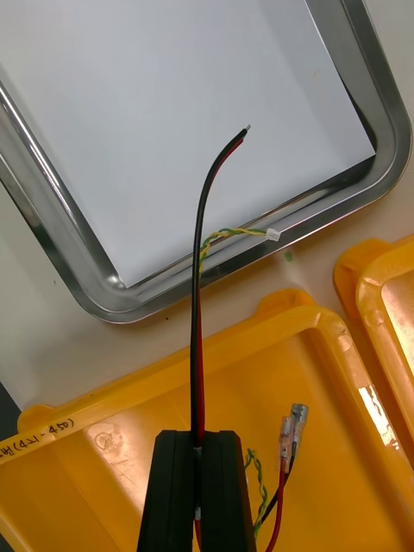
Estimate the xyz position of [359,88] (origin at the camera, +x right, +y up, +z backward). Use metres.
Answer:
(0.105, 0.123, -0.221)

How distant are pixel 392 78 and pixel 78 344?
11.96 inches

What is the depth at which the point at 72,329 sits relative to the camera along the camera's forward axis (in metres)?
0.298

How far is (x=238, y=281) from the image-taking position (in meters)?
0.276

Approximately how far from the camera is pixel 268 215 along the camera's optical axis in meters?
0.256

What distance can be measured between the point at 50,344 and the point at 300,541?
0.307 meters

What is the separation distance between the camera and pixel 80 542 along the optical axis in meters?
0.313

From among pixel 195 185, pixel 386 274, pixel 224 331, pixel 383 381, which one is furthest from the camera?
pixel 224 331

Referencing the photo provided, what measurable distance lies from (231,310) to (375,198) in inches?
5.25

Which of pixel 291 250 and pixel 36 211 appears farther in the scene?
pixel 291 250

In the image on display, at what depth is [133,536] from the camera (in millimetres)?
343

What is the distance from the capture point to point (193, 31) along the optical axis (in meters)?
0.232

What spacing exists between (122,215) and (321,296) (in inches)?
6.75

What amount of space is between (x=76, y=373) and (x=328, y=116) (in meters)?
0.293

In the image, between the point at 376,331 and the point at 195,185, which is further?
the point at 195,185

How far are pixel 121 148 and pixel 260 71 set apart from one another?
4.45 inches

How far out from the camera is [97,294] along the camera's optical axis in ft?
0.848

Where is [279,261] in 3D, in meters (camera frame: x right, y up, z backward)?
(0.063, 0.011, -0.270)

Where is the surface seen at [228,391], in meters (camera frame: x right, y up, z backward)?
(0.026, -0.101, -0.296)

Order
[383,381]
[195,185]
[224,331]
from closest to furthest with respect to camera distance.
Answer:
[383,381]
[195,185]
[224,331]

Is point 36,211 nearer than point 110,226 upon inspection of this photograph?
Yes

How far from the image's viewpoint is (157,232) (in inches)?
10.51

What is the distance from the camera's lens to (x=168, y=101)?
9.62 inches
